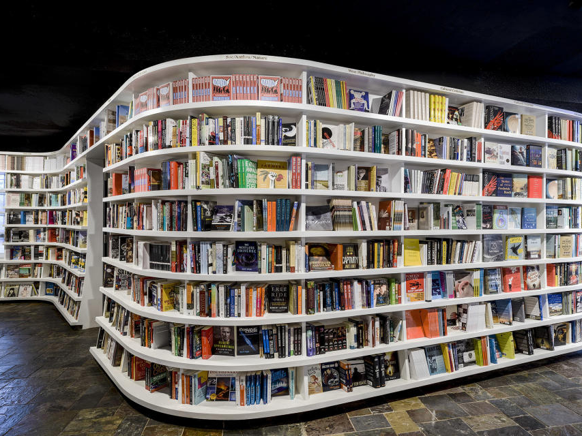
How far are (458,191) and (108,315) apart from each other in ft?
12.6

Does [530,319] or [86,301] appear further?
[86,301]

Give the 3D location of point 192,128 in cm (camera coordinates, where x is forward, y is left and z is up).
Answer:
(248, 77, 70)

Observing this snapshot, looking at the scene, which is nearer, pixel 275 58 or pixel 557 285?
pixel 275 58

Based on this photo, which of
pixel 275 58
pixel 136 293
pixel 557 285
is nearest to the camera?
pixel 275 58

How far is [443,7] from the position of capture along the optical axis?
256 centimetres

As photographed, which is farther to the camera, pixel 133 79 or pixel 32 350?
pixel 32 350

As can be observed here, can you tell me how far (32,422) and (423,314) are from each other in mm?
3322

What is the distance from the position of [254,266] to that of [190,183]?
0.82 meters

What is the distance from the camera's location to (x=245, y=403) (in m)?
2.39

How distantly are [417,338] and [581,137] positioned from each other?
3.23 meters

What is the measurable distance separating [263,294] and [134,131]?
193 cm

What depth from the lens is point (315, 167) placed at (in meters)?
2.61

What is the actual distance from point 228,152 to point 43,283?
5.83 metres

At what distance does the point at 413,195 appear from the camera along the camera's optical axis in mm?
2762

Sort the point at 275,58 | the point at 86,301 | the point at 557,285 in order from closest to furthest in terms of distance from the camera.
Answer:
1. the point at 275,58
2. the point at 557,285
3. the point at 86,301

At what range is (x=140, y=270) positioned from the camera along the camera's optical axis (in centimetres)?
268

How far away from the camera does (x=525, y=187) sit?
10.9 feet

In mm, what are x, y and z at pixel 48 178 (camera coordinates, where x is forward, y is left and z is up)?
(6150, 4669, 770)

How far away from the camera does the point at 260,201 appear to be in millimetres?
2456

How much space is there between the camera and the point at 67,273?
17.6 feet

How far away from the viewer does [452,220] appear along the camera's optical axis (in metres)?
2.98

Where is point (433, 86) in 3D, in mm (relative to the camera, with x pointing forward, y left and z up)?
(2873, -1325, 1220)
